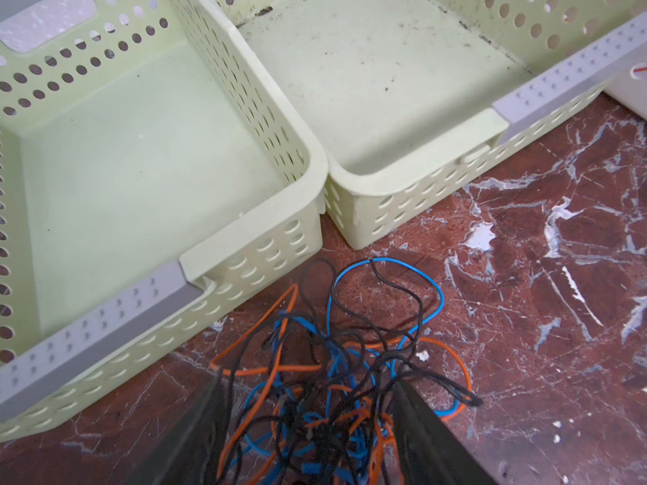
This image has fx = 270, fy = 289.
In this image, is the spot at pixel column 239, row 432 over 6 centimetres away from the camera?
Yes

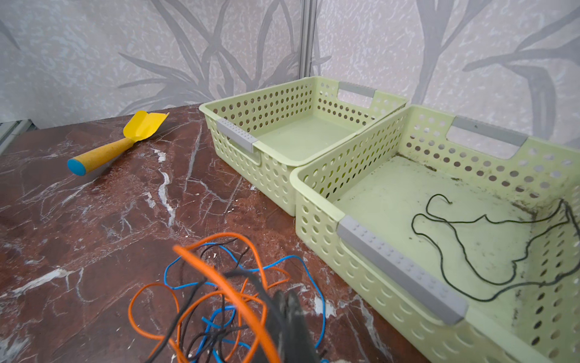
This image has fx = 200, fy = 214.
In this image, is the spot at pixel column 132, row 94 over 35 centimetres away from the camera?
Yes

